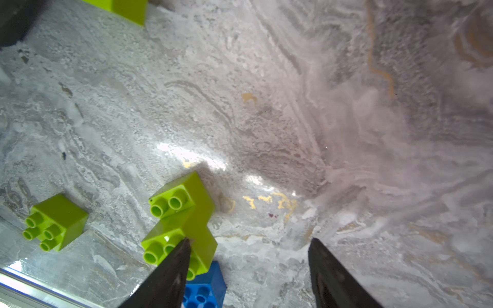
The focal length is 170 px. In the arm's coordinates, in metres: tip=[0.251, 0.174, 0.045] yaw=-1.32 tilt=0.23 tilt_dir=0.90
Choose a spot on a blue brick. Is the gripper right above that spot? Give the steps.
Blue brick: pixel (205, 291)
Going straight down, the gripper lands at: (254, 208)
Gap right in the image ≈ -0.036 m
Gap up in the image ≈ -0.062 m
Image right, in the arm's axes = (cos(yaw), sin(yaw)) = (cos(-1.32), sin(-1.32)) = (0.248, -0.969)
Image up, in the arm's axes = (-sin(yaw), cos(yaw)) = (0.969, 0.248)
Move = gap right * image right + gap up * image up = -0.036 * (0.248, -0.969) + (-0.062) * (0.969, 0.248) = (-0.069, 0.020) m
New position = tip + move = (0.251, 0.174) + (-0.069, 0.020) = (0.182, 0.194) m
Distance to move = sqrt((-0.069)^2 + 0.020^2) = 0.072 m
Lined up (within 0.02 m)? 0.072 >= 0.02, so no
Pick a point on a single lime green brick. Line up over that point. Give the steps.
Single lime green brick: pixel (54, 221)
Going straight down, the gripper lands at: (254, 208)
Gap right in the image ≈ -0.162 m
Gap up in the image ≈ -0.017 m
Image right, in the arm's axes = (cos(yaw), sin(yaw)) = (cos(-1.32), sin(-1.32)) = (0.248, -0.969)
Image up, in the arm's axes = (-sin(yaw), cos(yaw)) = (0.969, 0.248)
Move = gap right * image right + gap up * image up = -0.162 * (0.248, -0.969) + (-0.017) * (0.969, 0.248) = (-0.057, 0.153) m
New position = tip + move = (0.251, 0.174) + (-0.057, 0.153) = (0.194, 0.327) m
Distance to move = sqrt((-0.057)^2 + 0.153^2) = 0.163 m
Lined up already (within 0.02 m)? 0.163 >= 0.02, so no
